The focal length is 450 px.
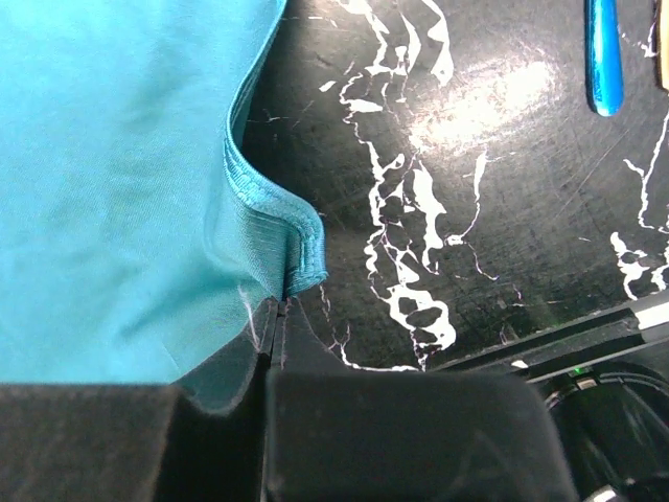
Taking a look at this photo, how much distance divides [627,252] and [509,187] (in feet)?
0.202

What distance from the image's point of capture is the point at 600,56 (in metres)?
0.170

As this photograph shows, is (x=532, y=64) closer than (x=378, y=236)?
Yes

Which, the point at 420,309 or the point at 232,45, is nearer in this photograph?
the point at 232,45

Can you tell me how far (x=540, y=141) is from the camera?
0.612 feet

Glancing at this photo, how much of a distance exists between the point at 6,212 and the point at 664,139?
0.959ft

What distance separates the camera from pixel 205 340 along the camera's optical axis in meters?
0.238

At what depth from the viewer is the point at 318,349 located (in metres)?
0.099

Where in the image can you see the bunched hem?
(303,257)

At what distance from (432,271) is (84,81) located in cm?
17.4

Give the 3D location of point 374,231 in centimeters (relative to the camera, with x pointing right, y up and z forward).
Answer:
(1.8, 0.9, 20.7)

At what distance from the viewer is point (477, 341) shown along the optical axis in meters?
0.229

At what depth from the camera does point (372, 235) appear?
20.7 cm

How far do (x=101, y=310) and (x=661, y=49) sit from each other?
0.885 feet

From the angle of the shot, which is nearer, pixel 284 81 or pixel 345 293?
pixel 284 81

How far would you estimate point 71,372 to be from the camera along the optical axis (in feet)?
0.826

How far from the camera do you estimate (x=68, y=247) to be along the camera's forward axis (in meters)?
0.218

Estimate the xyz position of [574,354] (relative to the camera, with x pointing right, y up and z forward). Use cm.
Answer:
(11.8, -5.1, 23.0)
